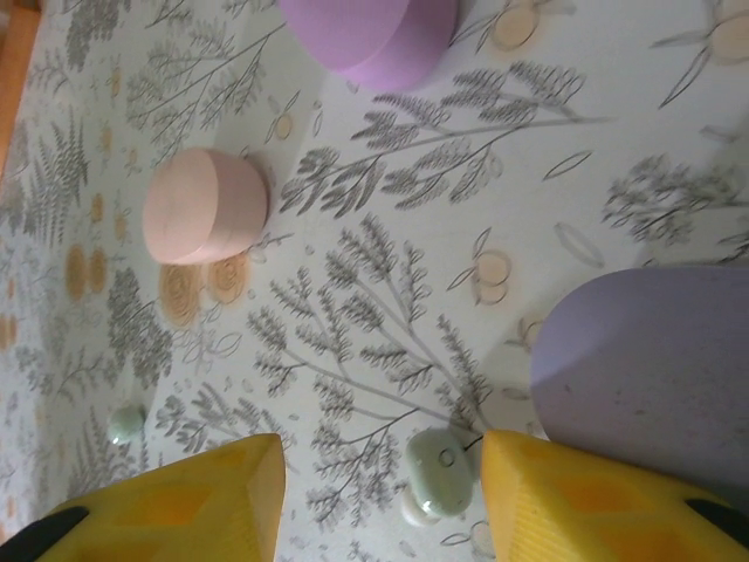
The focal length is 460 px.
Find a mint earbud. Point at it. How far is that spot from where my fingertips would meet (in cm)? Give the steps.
Where the fingertips would meet: at (383, 454), depth ≈ 9.3 cm
Mint earbud: at (438, 472), depth ≈ 11.2 cm
Ahead = object depth - fingertip depth = 11.2 - 9.3 = 1.9 cm
Right of the fingertips ≈ 1.4 cm
Down from the fingertips ≈ 1.1 cm
Distance = √(ahead² + right² + down²) = √(1.9² + 1.4² + 1.1²) = 2.6 cm
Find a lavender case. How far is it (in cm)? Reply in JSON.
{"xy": [657, 362], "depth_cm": 6.9}
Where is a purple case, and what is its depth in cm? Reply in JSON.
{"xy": [369, 35], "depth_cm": 11.0}
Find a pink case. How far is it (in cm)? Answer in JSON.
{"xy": [206, 204], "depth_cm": 15.7}
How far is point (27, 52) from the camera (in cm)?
38.2
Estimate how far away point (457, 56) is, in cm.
12.3
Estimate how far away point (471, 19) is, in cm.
12.0
